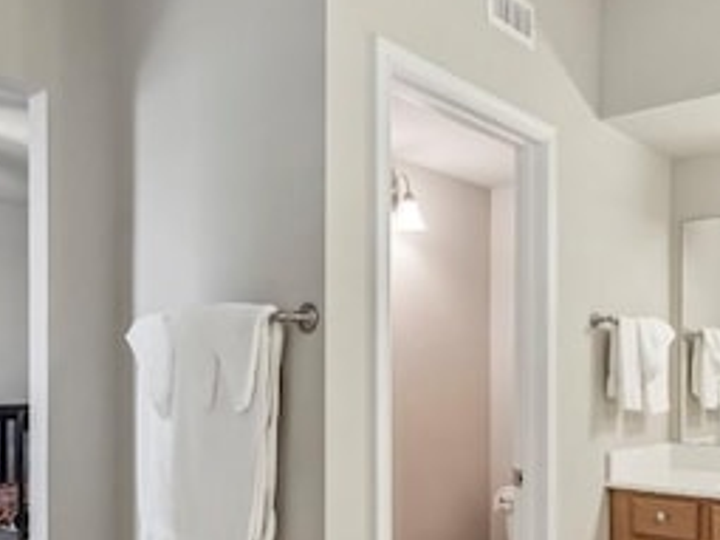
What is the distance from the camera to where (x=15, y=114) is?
177 inches

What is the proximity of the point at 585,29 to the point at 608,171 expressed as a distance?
486 millimetres

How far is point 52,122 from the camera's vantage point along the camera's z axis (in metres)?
2.41

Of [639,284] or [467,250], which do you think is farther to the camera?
[467,250]

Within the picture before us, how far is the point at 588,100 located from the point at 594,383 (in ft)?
3.28

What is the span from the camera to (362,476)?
178 centimetres

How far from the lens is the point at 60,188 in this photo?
2396mm

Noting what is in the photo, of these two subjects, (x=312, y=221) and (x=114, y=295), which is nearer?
(x=312, y=221)

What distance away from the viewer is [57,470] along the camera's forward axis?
229cm

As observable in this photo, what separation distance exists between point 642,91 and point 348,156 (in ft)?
4.26

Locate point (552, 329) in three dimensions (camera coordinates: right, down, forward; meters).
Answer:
(0.63, 0.19, 2.37)

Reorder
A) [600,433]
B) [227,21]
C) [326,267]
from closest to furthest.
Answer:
[326,267] < [227,21] < [600,433]

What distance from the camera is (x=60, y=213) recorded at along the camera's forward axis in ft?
7.82

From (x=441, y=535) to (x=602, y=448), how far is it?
50.0 inches

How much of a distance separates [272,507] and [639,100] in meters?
1.84

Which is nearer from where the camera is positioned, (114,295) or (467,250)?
(114,295)

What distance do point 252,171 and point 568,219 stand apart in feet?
3.54

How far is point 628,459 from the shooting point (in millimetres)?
2630

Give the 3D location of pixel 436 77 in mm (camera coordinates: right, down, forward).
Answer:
(222, -498, 2082)

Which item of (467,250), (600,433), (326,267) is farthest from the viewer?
(467,250)

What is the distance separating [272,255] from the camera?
76.0 inches

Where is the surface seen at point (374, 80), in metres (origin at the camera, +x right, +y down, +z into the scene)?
(0.06, -0.44, 1.92)

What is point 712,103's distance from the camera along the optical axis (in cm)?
244
